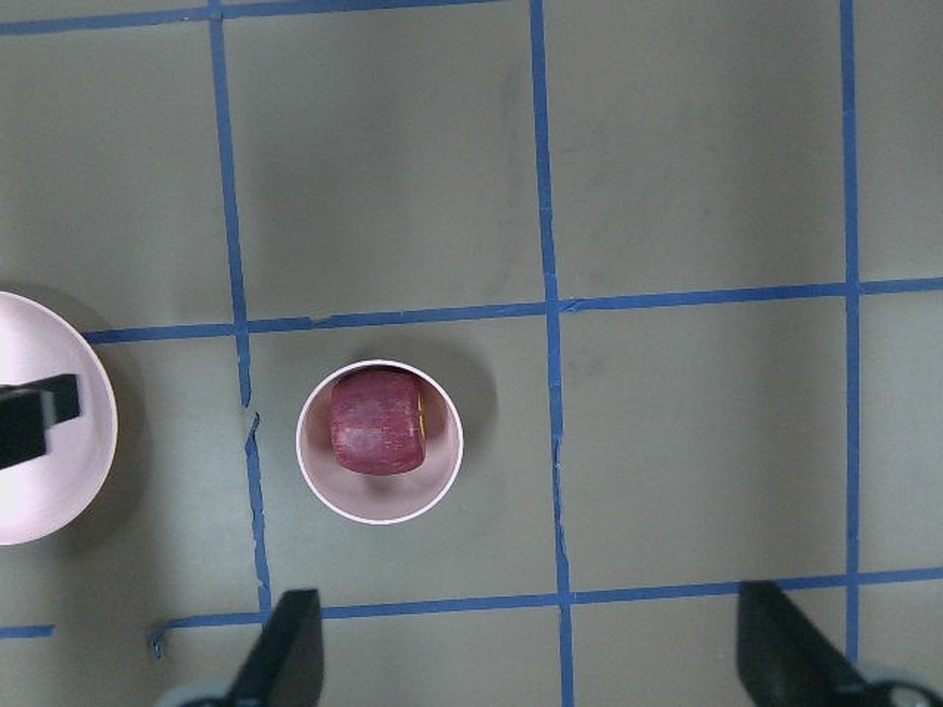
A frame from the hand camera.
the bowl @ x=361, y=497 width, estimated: 11.9 cm
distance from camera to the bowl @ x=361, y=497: 51.4 cm
